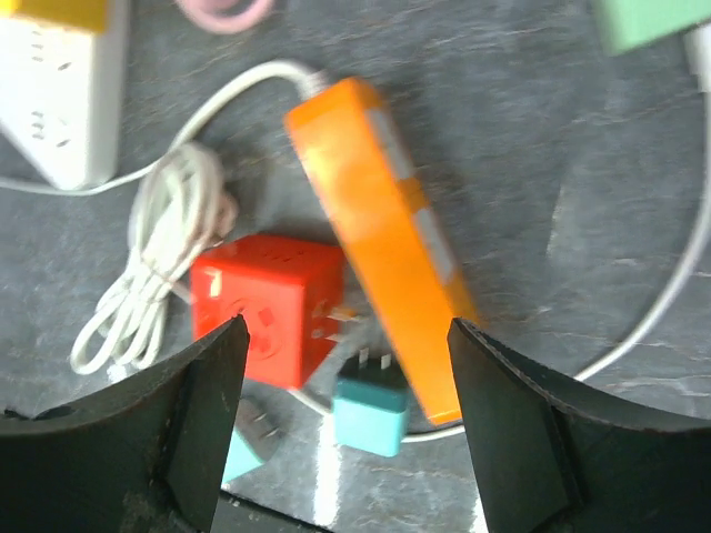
The remaining forward travel before the fingers are even with the teal plug located at (371, 411) is 1.3 cm.
The lateral move that lines the hand up with the red cube-shaped socket block is 2.9 cm left.
The white power strip is located 21.8 cm from the end effector's fingertips.
Measured along the approach axis, the fingertips are short of the red cube-shaped socket block by 4.0 cm.
Measured left/right from the fingertips, the teal plug located at (371, 411) sits 1.2 cm right.
